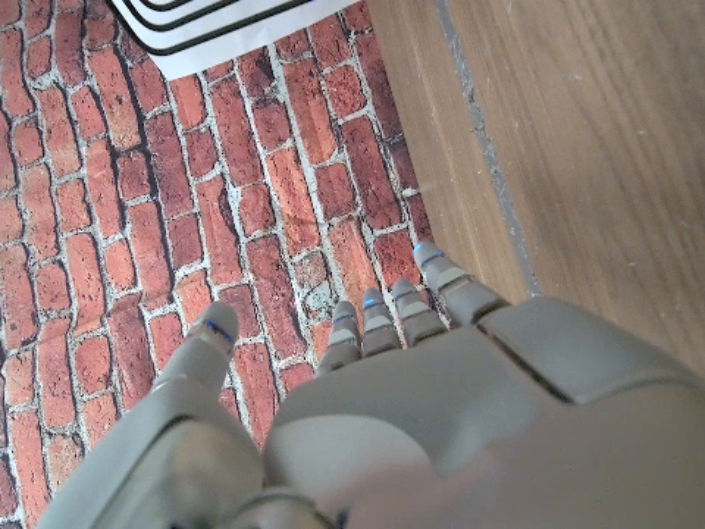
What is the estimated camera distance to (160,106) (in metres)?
0.599

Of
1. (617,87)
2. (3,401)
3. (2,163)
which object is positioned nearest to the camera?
(617,87)

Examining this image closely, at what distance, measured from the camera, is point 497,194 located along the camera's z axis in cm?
27.0

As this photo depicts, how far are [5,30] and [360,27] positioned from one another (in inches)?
28.62

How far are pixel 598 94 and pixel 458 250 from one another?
26.0 centimetres

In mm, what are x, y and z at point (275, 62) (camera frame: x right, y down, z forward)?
(-138, -326, 580)

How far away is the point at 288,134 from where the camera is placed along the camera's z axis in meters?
0.565

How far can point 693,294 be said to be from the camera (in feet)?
0.425

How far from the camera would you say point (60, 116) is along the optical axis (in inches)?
24.09

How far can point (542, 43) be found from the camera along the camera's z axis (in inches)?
6.94

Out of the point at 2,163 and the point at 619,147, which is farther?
the point at 2,163

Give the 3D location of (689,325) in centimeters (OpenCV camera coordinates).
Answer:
(12.9, 2.2, 13.4)

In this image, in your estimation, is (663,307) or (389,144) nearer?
(663,307)

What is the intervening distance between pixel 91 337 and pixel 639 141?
2.352 feet

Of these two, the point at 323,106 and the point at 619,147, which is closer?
the point at 619,147

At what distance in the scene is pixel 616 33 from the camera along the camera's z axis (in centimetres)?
13.5

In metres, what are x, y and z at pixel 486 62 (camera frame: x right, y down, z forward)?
(0.092, -0.128, 0.236)

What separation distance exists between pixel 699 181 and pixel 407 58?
370 mm

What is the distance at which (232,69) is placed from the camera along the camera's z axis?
0.586 m

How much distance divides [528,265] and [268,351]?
1.336 feet

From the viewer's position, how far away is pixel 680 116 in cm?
11.9

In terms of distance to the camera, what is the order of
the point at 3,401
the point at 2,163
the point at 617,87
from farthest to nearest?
1. the point at 2,163
2. the point at 3,401
3. the point at 617,87

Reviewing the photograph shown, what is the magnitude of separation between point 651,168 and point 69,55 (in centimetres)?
88.3
